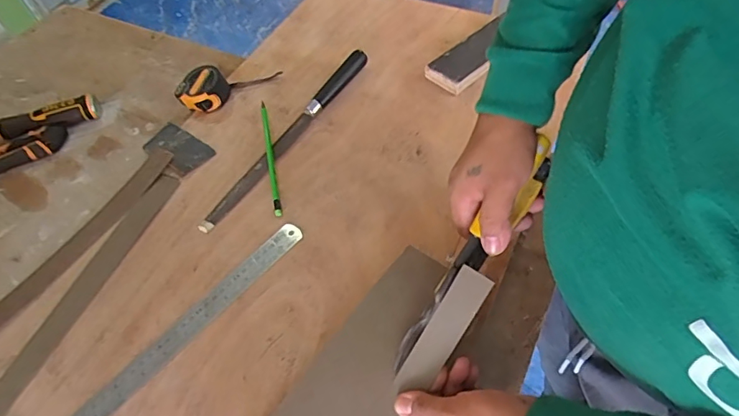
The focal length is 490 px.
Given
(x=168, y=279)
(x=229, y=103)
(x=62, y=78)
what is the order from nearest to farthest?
(x=168, y=279), (x=229, y=103), (x=62, y=78)

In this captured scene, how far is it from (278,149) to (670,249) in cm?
46.6

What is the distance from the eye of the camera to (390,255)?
0.525 meters

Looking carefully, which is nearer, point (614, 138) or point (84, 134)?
point (614, 138)

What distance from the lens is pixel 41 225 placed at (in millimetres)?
593

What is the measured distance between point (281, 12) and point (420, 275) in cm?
201.8

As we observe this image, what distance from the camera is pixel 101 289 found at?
0.522m

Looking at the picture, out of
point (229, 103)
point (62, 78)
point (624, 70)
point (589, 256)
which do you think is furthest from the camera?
point (62, 78)

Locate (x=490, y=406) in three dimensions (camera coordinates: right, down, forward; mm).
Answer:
(89, 145, 358)

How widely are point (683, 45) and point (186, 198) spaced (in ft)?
1.693

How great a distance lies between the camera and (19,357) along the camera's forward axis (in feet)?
1.591

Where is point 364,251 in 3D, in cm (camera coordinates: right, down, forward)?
(-0.6, 4.7, 52.6)

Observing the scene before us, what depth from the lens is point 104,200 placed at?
0.608m

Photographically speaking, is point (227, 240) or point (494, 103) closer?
point (494, 103)

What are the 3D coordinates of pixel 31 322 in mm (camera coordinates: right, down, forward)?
(-351, 118, 506)

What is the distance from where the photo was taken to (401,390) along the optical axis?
41.7 cm

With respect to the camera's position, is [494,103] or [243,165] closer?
[494,103]

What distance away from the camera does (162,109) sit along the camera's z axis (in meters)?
0.699

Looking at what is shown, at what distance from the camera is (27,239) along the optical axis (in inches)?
22.96

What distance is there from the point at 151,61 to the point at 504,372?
68.5cm

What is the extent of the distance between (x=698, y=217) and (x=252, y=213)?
1.469 feet

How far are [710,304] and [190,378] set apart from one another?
16.45 inches

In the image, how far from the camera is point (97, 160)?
64.9cm
